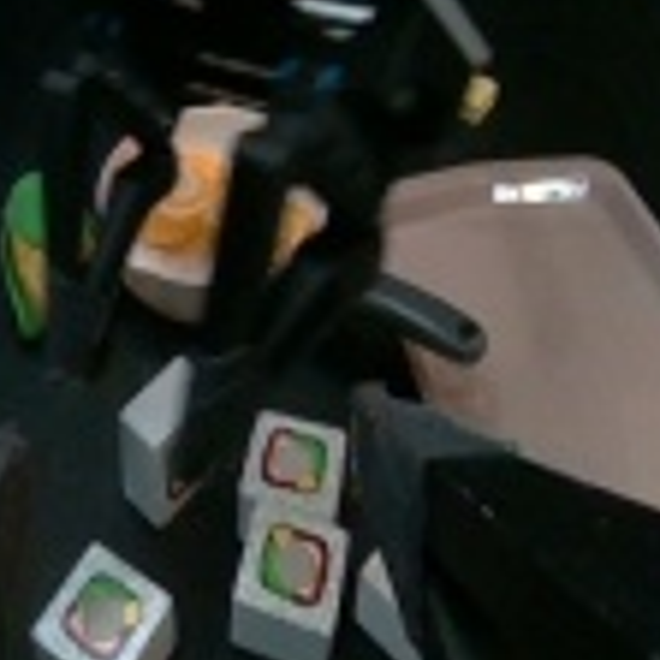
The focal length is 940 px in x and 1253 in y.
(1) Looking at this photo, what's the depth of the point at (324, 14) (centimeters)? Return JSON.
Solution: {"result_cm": 25.7}
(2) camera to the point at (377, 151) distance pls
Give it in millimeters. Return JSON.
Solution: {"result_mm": 257}
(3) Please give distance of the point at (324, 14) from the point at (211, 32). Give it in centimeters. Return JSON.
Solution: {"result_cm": 3.9}
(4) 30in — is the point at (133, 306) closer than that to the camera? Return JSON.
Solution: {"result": true}
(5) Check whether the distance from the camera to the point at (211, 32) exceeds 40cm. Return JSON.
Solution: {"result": false}
